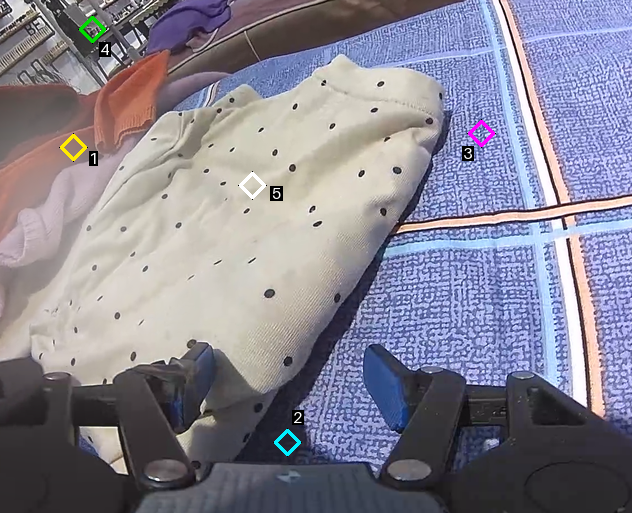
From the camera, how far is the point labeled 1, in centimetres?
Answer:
From the lens, the point labeled 1 is about 42.1 cm away.
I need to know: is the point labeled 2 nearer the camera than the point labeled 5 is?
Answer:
Yep.
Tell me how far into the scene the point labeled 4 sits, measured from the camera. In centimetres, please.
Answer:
The scene depth at the point labeled 4 is 312.3 cm.
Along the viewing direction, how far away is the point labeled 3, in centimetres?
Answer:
The camera is separated from the point labeled 3 by 23.0 cm.
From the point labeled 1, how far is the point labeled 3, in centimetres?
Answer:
The point labeled 1 and the point labeled 3 sit about 43.4 cm from each other.
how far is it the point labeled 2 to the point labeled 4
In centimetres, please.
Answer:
A straight line from the point labeled 2 to the point labeled 4 would be 426.4 cm long.
